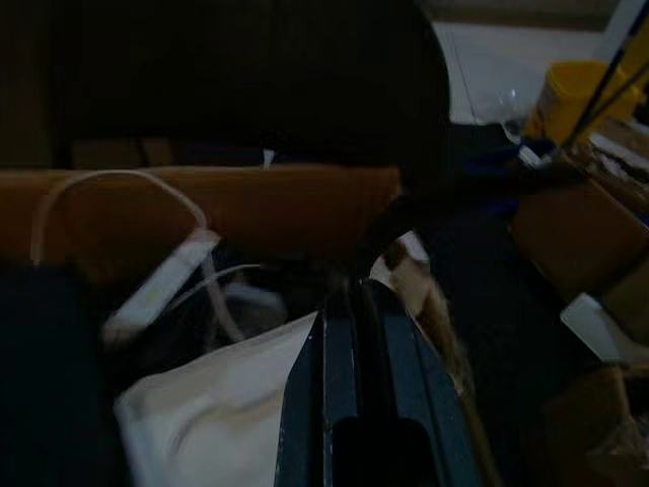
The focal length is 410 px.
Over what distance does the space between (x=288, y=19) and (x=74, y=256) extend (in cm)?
30.8

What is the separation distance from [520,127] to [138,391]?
153.4 cm

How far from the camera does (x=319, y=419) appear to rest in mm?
68

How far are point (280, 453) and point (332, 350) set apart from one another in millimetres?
19

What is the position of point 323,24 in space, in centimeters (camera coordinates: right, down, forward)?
(-0.1, -18.6, 36.1)

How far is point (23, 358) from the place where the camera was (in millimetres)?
272

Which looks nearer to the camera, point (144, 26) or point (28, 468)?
point (28, 468)

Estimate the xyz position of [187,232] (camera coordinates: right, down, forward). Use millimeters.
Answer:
(-136, -5, 409)

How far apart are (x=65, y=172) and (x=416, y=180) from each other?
0.326 m

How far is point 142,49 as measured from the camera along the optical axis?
387 millimetres

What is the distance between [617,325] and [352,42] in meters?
0.770

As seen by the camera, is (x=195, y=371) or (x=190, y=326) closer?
(x=195, y=371)

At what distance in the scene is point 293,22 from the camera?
364 mm

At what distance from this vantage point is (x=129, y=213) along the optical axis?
0.391 m

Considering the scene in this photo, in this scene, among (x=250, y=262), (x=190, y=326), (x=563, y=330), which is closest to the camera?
(x=190, y=326)

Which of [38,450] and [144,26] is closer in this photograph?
[38,450]

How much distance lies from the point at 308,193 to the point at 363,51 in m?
0.135

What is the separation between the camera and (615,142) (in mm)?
836

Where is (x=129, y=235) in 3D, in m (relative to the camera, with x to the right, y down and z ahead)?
(-0.192, -0.002, 0.405)

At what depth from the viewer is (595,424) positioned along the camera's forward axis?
0.508 meters

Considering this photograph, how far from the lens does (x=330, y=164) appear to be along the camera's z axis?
0.403 m

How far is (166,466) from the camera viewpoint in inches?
9.10

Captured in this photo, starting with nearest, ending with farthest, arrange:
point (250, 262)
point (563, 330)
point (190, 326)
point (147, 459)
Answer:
point (147, 459), point (190, 326), point (250, 262), point (563, 330)
